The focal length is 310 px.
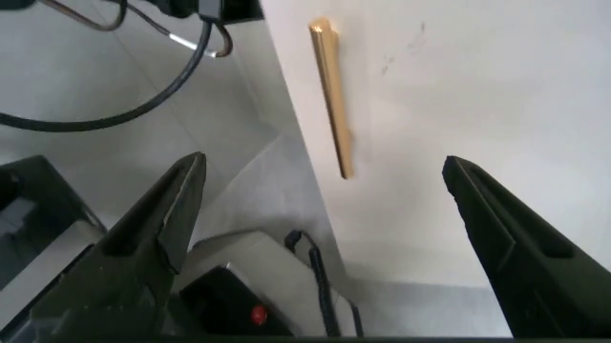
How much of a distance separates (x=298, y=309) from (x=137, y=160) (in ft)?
1.754

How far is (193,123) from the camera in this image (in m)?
0.833

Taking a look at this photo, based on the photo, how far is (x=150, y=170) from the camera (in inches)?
31.91

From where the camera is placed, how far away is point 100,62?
613 mm

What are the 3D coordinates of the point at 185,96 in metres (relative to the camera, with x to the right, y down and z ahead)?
(-0.301, -0.188, 0.780)

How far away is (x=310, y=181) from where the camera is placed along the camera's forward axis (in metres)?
0.971

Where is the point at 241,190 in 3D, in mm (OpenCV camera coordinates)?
(-213, 62, 1032)

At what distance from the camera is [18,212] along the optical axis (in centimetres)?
40.6

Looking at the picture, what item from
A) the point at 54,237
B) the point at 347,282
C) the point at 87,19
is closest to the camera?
the point at 54,237

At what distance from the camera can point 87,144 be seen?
66.8cm

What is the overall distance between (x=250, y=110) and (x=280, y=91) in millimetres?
153

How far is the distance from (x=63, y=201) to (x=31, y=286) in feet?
0.385

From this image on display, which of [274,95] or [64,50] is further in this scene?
[274,95]

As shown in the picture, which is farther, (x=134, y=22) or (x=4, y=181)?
(x=134, y=22)

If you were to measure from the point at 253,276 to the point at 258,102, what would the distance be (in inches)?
21.46

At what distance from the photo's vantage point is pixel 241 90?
887mm

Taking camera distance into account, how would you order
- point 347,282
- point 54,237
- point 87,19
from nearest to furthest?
point 54,237, point 87,19, point 347,282

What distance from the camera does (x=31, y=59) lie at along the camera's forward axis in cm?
53.9

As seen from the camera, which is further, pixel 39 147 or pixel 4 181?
pixel 39 147

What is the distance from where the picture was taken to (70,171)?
668mm

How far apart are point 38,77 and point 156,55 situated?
0.215 meters

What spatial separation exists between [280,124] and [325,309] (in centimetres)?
61.9

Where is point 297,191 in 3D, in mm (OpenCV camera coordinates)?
(-25, 61, 967)
